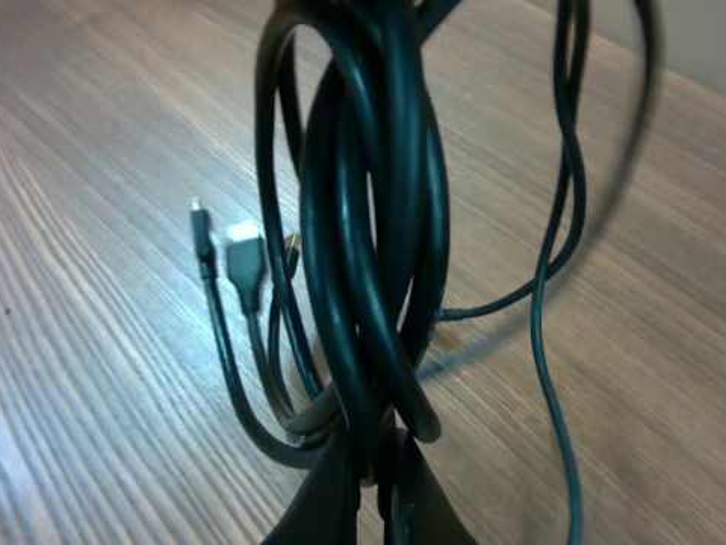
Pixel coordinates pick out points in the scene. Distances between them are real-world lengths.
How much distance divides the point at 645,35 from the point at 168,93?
1.492ft

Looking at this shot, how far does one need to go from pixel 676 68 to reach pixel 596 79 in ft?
0.277

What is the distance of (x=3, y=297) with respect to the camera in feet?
1.083

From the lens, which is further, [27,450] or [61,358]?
[61,358]

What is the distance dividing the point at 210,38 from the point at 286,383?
374mm

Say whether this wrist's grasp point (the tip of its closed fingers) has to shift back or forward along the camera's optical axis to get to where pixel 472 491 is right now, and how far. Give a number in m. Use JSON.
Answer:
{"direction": "forward", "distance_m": 0.168}

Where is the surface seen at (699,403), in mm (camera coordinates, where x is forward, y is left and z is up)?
(287, -202, -78)

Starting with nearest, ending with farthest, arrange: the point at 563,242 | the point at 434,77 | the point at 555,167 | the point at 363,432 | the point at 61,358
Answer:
the point at 363,432 → the point at 61,358 → the point at 563,242 → the point at 555,167 → the point at 434,77

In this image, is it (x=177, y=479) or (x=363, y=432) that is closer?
(x=363, y=432)

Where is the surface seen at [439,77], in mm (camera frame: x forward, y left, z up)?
(455, -72, 182)

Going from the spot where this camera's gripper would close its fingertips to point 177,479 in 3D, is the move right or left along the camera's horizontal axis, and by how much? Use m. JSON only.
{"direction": "left", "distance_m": 0.102}

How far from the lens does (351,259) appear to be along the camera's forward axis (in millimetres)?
81

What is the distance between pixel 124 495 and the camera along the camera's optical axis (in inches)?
10.36

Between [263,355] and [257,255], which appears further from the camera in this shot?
[257,255]

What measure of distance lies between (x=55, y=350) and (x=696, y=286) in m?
0.425

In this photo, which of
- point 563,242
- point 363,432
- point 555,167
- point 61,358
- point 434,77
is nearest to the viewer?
point 363,432

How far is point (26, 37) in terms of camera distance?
1.613ft

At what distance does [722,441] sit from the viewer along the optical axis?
275 mm

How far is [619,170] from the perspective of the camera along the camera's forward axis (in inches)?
15.36

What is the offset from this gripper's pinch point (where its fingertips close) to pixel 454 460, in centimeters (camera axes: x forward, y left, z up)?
(17.6, -4.9, -7.0)

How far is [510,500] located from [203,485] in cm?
16.5

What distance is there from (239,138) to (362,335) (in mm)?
364

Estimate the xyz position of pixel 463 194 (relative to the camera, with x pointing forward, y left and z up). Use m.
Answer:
(0.377, -0.078, 0.060)

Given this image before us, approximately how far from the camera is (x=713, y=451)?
272 millimetres

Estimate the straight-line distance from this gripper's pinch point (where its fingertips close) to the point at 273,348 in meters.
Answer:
0.215

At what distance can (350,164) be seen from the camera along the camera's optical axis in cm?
8.0

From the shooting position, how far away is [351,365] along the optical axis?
83 millimetres
